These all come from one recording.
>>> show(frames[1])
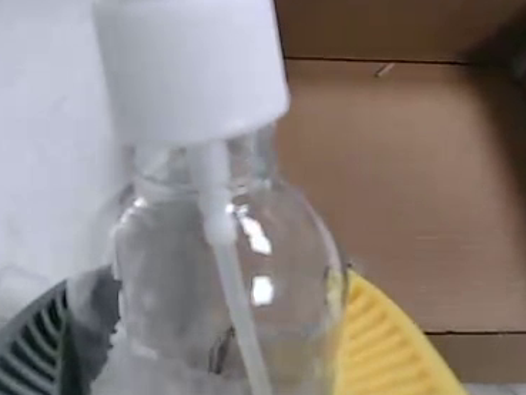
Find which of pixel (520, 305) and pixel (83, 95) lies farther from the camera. Pixel (83, 95)
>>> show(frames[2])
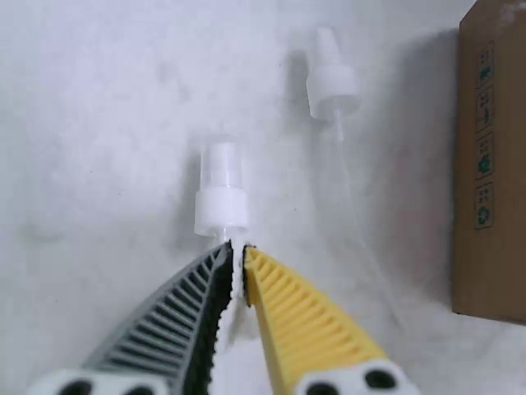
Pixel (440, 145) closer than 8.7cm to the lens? No
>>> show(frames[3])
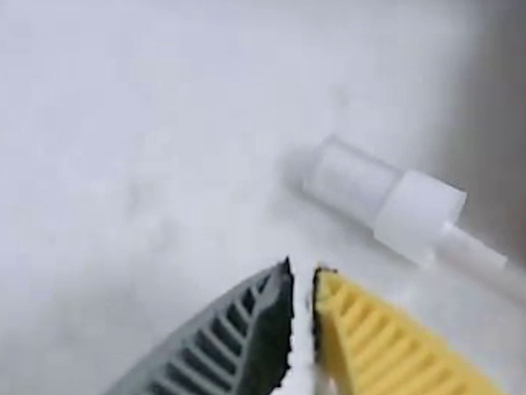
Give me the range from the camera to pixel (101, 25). Around 24.7cm
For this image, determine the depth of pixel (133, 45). Around 24.2cm
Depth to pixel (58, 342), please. Around 17.8cm
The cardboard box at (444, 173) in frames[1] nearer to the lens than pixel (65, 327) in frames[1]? No
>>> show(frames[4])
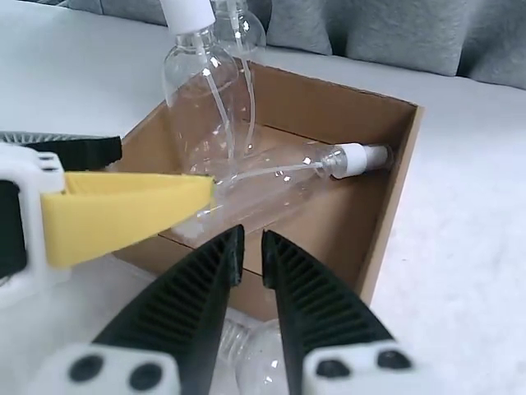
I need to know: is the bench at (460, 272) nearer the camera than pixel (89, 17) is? Yes
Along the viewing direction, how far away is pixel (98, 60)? Around 40.5cm
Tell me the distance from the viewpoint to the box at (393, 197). Around 20.5cm
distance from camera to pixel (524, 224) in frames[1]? Around 27.3cm
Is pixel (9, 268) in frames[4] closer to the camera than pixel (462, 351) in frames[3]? Yes
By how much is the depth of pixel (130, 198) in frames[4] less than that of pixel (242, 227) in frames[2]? 5.8cm
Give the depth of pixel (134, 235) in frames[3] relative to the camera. Around 19.7cm
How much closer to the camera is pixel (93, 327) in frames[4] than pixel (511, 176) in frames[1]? 8.9cm
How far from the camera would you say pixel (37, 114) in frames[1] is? Around 27.9cm
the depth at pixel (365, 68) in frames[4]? Around 39.1cm
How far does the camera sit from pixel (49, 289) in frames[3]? Around 18.7cm
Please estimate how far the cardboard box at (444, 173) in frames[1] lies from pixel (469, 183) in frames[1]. Around 1.1cm
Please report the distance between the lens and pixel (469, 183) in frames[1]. Around 28.0cm
